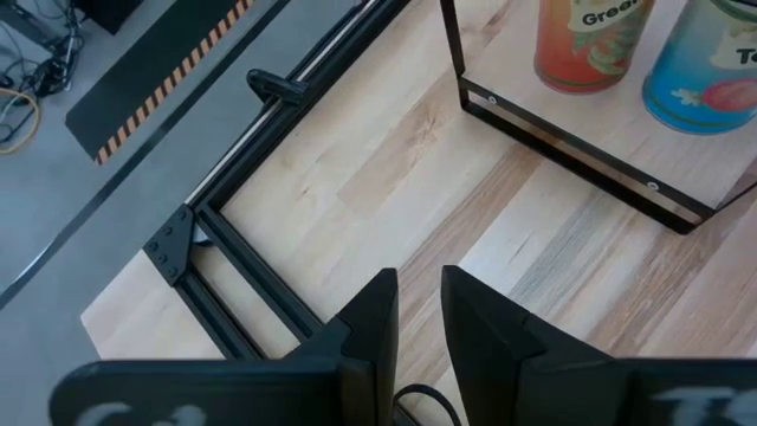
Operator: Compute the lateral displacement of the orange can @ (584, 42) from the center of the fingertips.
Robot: Right: 114 millimetres
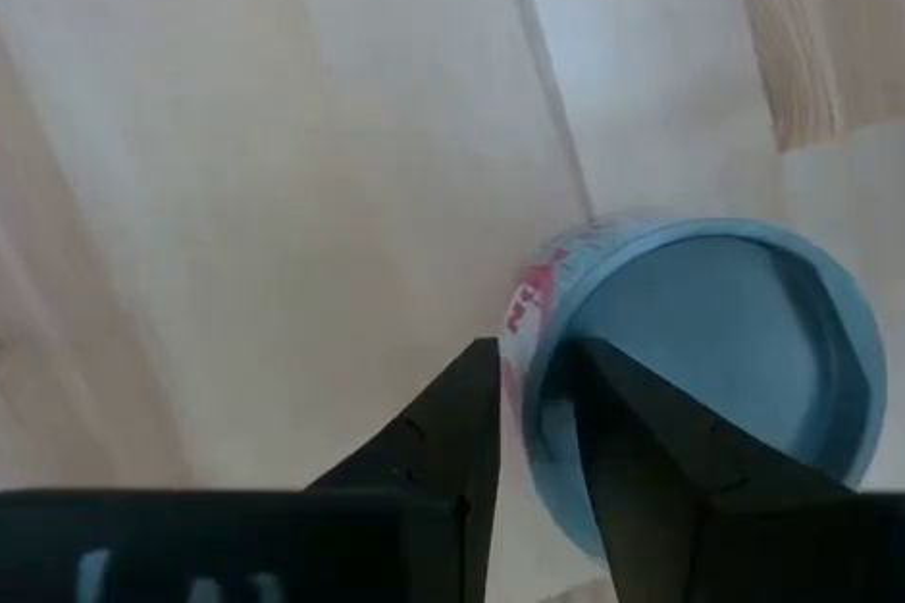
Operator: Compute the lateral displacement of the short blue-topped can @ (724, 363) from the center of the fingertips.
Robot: Right: 35 millimetres
